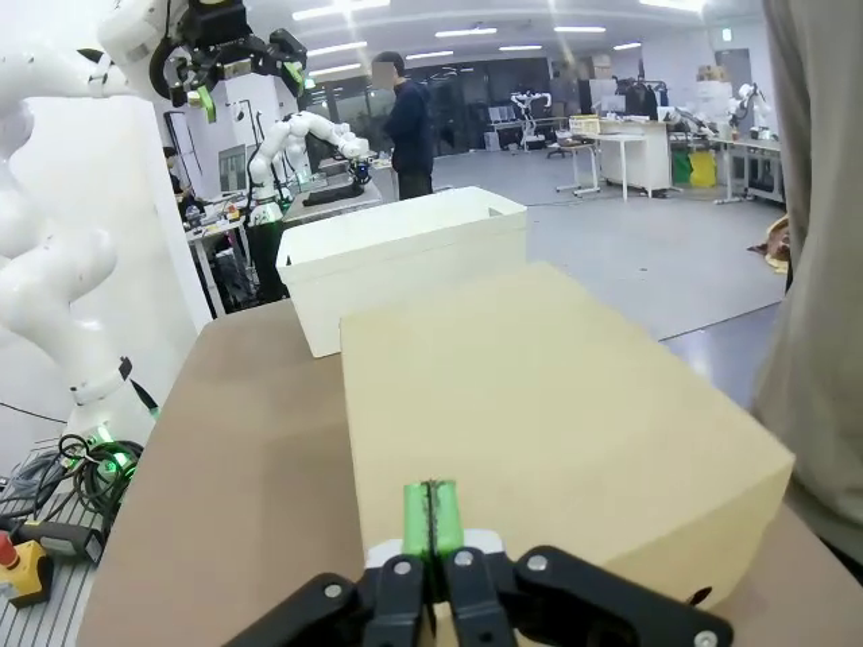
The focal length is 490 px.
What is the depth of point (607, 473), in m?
0.234
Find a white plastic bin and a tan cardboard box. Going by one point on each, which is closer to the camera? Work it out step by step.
White plastic bin: pixel (405, 258), depth ≈ 63.4 cm
Tan cardboard box: pixel (540, 406), depth ≈ 29.7 cm
Comparison: 29.7 < 63.4
Closer to the camera: tan cardboard box
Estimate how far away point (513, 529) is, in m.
0.215
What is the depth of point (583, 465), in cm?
24.3
